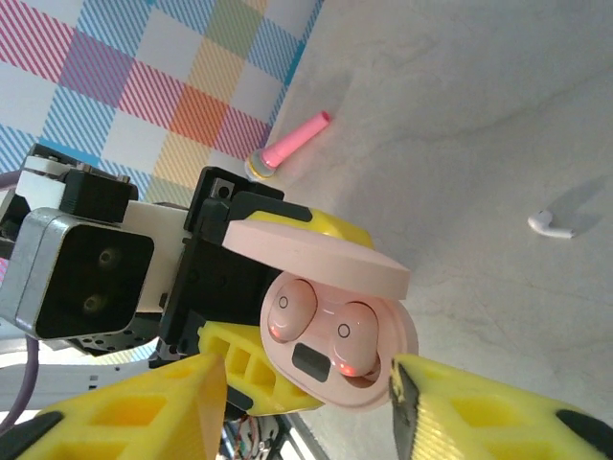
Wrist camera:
### Suppose the image is mirrored so that its top and bottom trade places. Is the small earbud at (539,220) then on the right or left side?
right

### I want a half-size crop that excludes the small earbud at (539,220). Which half do I discard, right or left?
right

### If a photographer sorted just the small earbud at (539,220) and the pale pink earbud at (354,356) into near and far layers, would the small earbud at (539,220) go in the foreground or the background?
the background

### Treating the picture as a map oriented with north at the top, which is further south: the pale pink earbud at (354,356) or the small earbud at (539,220)?
the pale pink earbud

